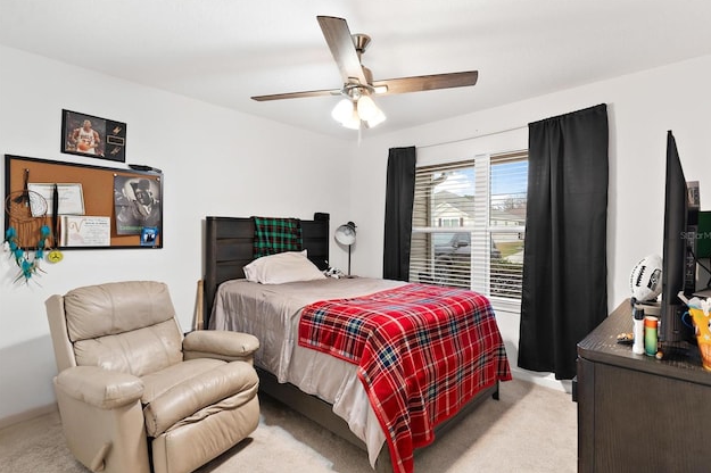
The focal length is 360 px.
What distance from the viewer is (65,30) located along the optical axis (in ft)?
7.24

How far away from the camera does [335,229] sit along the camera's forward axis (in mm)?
4626

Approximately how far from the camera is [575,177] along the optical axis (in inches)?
116

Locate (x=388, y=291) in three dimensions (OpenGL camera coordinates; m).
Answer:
(0.27, -0.45, -2.94)

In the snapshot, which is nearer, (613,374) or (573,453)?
(613,374)

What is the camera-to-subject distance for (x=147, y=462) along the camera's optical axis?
1764mm

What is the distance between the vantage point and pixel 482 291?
3611 millimetres

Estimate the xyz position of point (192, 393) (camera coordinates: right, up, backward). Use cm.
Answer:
(-84, -81, -187)

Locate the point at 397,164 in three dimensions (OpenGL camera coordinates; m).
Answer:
(0.48, 0.83, -4.14)

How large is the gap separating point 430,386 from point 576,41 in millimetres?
2330

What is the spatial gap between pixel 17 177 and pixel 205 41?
5.17 feet

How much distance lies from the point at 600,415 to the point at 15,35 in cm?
358

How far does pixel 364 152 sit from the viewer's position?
15.2ft

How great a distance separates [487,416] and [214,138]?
337 centimetres

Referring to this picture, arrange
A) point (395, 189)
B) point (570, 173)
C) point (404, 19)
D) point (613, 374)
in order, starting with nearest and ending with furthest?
point (613, 374) → point (404, 19) → point (570, 173) → point (395, 189)

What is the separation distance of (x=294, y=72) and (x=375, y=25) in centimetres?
84

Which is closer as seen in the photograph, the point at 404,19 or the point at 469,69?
the point at 404,19

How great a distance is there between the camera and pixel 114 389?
64.4 inches

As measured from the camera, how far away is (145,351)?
230cm

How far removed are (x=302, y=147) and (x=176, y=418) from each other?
3.17m

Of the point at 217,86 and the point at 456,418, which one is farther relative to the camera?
the point at 217,86

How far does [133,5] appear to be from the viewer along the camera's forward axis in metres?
1.95

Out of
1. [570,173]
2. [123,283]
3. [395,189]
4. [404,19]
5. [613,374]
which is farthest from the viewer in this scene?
[395,189]
